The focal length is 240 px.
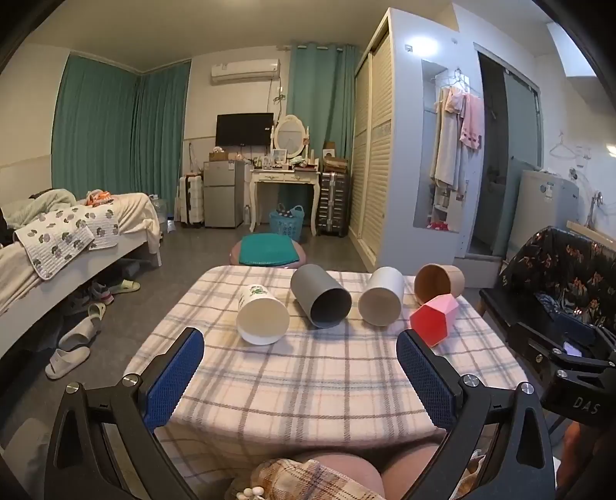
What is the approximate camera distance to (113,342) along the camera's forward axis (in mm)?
854

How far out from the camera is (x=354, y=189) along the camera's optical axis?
2.451 metres

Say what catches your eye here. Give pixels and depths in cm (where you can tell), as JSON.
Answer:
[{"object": "green cushion", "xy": [268, 249], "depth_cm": 78.7}, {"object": "pink faceted cup", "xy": [433, 321], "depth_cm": 29.8}, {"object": "dark grey cup", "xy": [322, 296]}, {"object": "brown cup", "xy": [439, 283], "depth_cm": 45.0}, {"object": "white printed paper cup", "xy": [262, 317], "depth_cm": 30.6}, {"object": "plaid-clothed table", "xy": [308, 385], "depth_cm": 25.2}]

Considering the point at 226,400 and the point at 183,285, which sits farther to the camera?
the point at 183,285

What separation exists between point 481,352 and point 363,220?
1.972 m

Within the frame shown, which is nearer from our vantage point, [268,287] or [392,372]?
[392,372]

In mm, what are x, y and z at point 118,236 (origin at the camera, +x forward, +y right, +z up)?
(1112, -1088, 162)

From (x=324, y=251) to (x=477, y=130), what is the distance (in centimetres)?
168.4

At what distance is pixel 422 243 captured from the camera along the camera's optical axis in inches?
57.14

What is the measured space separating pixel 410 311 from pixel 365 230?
1747 mm

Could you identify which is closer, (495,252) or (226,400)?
(226,400)

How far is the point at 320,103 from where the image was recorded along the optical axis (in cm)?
241.5

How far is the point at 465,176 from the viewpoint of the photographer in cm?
119.3

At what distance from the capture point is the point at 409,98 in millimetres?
1083

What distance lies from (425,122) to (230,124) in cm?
232.9

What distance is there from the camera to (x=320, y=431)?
0.193 metres

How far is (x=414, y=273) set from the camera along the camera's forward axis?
5.064 feet

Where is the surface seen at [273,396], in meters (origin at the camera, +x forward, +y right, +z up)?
(0.233, -0.029, -0.148)
